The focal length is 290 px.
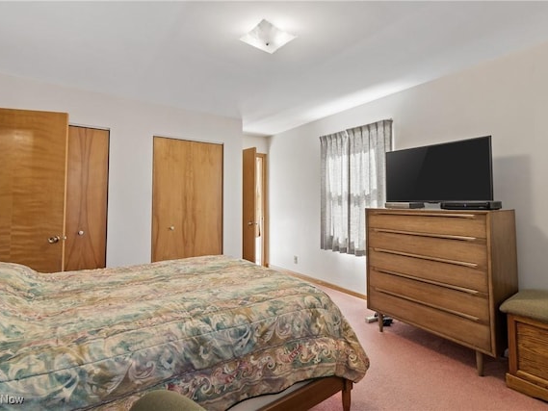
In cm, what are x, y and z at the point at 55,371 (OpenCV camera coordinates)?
(-69, 52, 92)

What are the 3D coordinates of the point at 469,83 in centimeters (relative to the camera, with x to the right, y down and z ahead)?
(182, -114, 266)

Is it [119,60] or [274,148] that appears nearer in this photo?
[119,60]

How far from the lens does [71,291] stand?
1.62m

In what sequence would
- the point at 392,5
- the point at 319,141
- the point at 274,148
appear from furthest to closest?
the point at 274,148 > the point at 319,141 > the point at 392,5

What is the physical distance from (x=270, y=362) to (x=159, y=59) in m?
2.47

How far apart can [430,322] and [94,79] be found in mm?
3798

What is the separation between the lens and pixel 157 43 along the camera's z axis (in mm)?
2216

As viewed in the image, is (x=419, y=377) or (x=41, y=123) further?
(x=41, y=123)

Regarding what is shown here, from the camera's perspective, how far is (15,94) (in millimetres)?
2825

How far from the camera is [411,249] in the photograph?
2.48m

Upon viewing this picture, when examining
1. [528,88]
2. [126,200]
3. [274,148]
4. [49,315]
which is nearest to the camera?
[49,315]

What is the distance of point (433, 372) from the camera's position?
212cm

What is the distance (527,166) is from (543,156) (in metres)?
0.12

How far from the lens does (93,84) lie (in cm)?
300

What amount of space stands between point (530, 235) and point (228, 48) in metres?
2.83

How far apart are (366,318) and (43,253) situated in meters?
3.17

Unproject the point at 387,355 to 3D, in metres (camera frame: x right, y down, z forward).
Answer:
(0.94, 1.24, 2.37)

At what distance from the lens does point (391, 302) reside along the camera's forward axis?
2.66 meters

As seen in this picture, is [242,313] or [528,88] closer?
[242,313]

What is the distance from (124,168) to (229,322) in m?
2.76

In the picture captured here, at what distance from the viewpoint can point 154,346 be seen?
1.08 metres

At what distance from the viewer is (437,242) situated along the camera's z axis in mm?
2296
